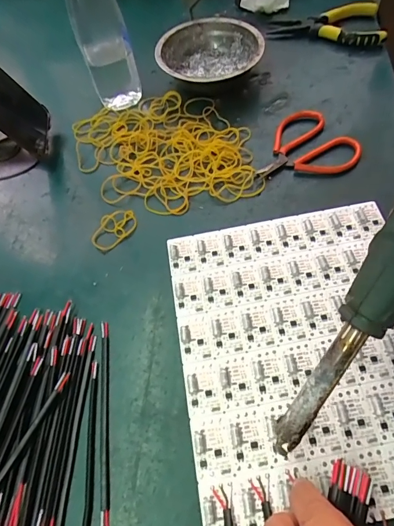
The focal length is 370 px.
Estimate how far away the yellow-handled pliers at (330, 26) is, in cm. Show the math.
Opposite edges: (266, 37), (386, 30)
Actual size across the line of sight ≈ 15.3 cm
Apparent size = √((386 − 266)² + (37 − 30)²) = 120 px
Depth = focal length × actual size ÷ apparent size = 370 × 15.3 ÷ 120 = 47.2 cm
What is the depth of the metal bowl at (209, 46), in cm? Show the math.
Opposite edges: (154, 55), (265, 42)
Actual size across the line of sight ≈ 13.6 cm
Apparent size = √((265 − 154)² + (55 − 42)²) = 112 px
Depth = focal length × actual size ÷ apparent size = 370 × 13.6 ÷ 112 = 44.9 cm
